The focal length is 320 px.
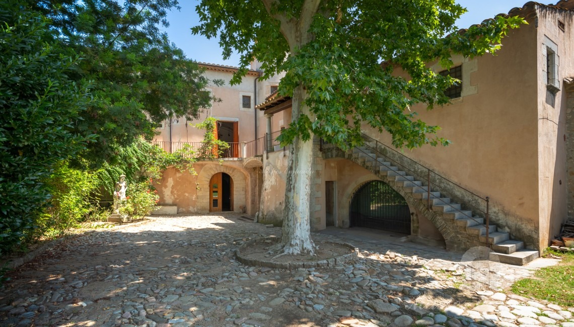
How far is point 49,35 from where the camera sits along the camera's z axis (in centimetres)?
454

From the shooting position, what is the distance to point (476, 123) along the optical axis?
800cm

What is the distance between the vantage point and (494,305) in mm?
4320

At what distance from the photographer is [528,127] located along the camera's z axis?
7070 millimetres

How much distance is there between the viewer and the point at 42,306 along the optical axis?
4199 mm

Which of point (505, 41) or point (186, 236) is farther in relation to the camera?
point (186, 236)

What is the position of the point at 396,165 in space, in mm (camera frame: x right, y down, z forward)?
(3346, 54, 9898)

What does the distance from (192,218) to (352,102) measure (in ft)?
36.5

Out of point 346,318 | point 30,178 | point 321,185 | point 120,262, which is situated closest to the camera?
point 30,178

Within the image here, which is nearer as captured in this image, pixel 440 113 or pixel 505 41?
pixel 505 41

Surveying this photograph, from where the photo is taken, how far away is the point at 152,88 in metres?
6.62

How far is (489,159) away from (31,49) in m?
8.80

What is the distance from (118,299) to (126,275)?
1.23m

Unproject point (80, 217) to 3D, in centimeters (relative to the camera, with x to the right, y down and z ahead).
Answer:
(-622, 163, 973)

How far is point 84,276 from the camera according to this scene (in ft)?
18.1

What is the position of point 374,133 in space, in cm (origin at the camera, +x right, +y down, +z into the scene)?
(293, -102, 1075)

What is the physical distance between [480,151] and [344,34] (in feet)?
14.4

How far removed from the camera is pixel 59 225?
8.74m

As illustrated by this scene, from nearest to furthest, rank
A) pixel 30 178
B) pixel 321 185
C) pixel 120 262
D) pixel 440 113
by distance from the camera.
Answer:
pixel 30 178
pixel 120 262
pixel 440 113
pixel 321 185

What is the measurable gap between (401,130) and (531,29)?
4.18 meters

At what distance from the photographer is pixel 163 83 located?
6543 mm

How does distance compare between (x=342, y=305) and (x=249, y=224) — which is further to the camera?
(x=249, y=224)

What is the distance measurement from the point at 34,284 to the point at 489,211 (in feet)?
30.4
